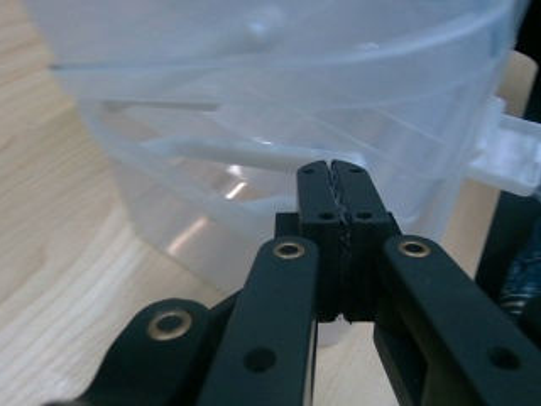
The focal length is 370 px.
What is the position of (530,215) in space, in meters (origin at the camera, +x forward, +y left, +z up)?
(0.358, -0.271, -0.013)

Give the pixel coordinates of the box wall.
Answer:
(284,85)

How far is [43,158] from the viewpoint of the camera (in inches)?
11.46

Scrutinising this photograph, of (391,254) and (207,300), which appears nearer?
(391,254)

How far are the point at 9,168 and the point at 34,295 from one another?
4.23 inches

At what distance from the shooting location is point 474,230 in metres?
0.29

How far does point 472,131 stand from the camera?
0.731ft

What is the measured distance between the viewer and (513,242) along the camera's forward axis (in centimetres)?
33.8

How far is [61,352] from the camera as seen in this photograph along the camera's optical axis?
0.693ft

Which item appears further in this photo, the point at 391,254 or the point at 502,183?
the point at 502,183

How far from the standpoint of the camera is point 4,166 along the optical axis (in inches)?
11.12

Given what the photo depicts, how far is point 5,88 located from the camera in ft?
1.09

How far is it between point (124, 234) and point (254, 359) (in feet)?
0.74

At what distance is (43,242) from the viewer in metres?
0.25

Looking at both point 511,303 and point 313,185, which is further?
point 511,303

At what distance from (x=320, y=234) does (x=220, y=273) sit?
0.551ft

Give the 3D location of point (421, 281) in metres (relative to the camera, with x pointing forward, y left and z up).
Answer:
(0.065, -0.028, -0.014)

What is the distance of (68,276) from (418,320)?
0.765 ft
